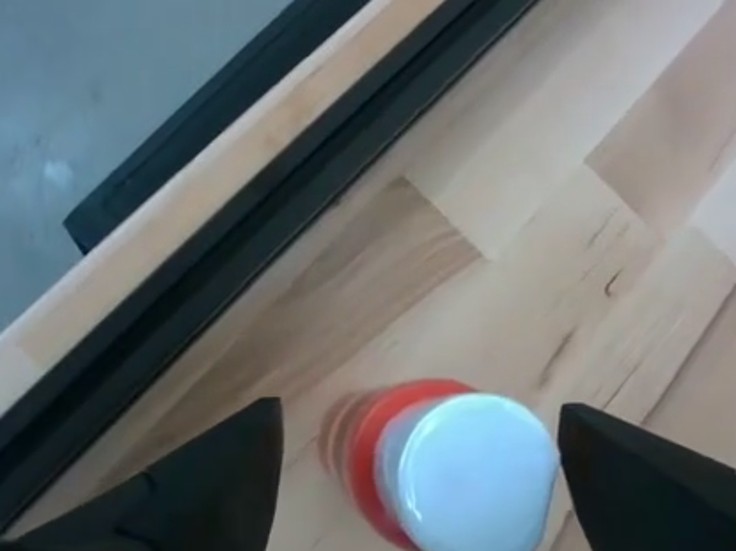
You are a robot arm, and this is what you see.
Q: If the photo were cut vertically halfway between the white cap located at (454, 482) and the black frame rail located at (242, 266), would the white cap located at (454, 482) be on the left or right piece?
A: Right
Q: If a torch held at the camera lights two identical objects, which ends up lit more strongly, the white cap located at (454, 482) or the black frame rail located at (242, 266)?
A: The white cap
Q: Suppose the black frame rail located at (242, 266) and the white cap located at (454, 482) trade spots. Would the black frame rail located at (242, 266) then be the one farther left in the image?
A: No
